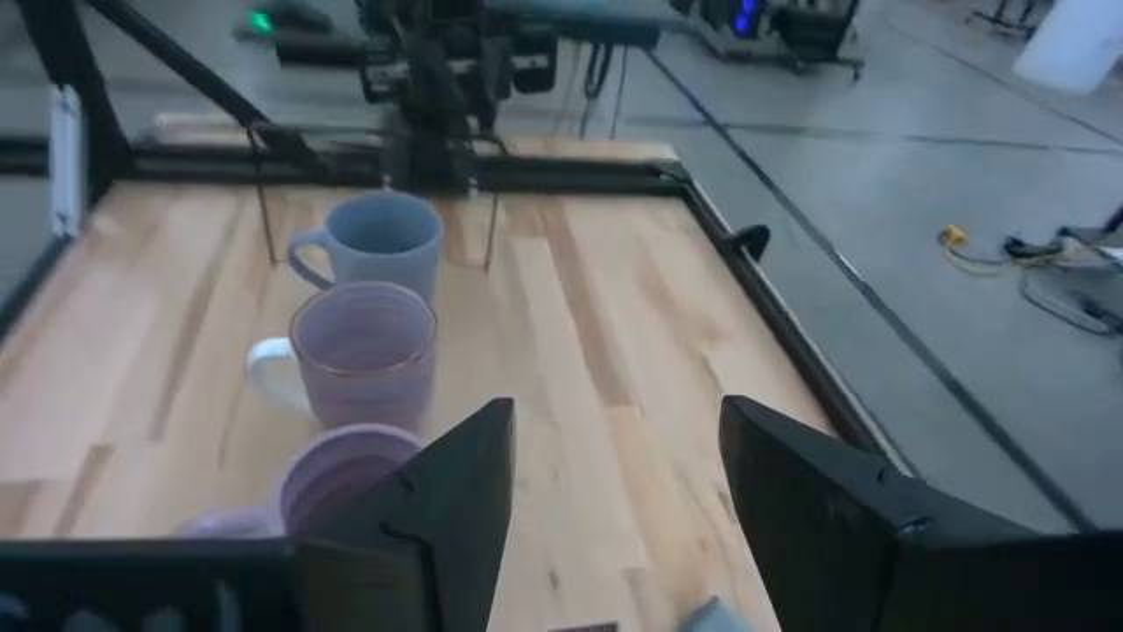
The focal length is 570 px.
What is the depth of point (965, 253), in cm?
289.7
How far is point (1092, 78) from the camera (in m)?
4.656
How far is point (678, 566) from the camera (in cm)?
42.6
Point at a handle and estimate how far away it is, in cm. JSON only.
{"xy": [313, 237], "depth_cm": 43.0}
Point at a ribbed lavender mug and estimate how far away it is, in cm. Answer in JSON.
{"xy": [360, 343], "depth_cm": 37.5}
